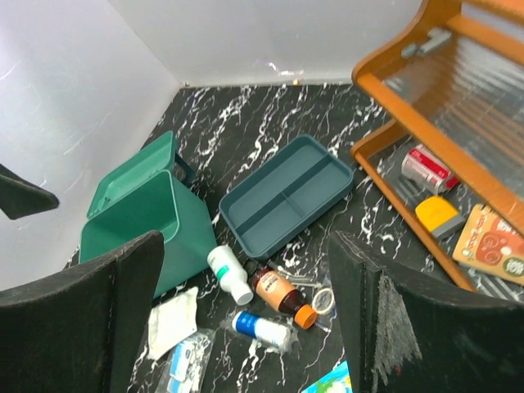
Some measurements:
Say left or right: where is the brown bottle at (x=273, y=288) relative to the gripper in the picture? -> right
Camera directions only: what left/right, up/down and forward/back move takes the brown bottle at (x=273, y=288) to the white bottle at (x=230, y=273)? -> 6.6 centimetres left, 1.0 centimetres up, 4.7 centimetres forward
